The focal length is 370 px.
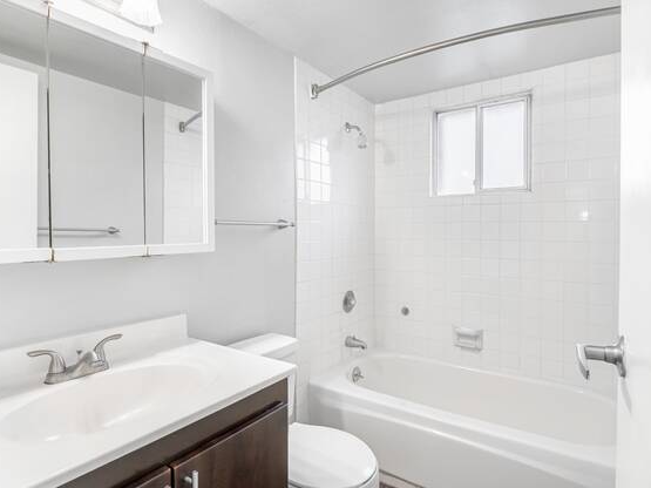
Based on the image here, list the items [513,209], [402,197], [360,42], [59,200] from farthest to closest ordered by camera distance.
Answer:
[402,197], [513,209], [360,42], [59,200]

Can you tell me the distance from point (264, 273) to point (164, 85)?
0.98 metres

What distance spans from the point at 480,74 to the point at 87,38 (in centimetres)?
216

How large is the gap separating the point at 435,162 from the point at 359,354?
1.53m

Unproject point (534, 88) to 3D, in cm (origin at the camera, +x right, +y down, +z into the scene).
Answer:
(133, -99, 231)

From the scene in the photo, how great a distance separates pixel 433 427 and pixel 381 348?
1.10m

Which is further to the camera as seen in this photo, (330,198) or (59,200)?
(330,198)

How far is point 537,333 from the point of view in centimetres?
233

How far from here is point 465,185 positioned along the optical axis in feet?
8.72

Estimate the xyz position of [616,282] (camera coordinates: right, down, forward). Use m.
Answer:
(1.68, 0.22, 2.08)

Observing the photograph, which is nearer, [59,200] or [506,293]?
[59,200]

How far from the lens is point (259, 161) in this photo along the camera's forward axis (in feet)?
6.33

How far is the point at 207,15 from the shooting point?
1654 millimetres

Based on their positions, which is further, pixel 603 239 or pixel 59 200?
pixel 603 239

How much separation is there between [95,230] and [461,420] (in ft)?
5.82

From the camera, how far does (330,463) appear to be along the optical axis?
1.49 metres

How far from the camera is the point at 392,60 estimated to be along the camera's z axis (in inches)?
71.6

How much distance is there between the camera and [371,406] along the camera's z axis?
2019mm

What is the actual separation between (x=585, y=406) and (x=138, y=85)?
2.76 m

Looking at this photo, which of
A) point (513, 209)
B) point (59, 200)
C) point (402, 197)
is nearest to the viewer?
point (59, 200)

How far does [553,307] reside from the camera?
2282 millimetres

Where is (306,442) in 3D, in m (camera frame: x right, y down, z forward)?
(-0.08, 0.88, 1.64)

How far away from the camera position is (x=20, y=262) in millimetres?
1056
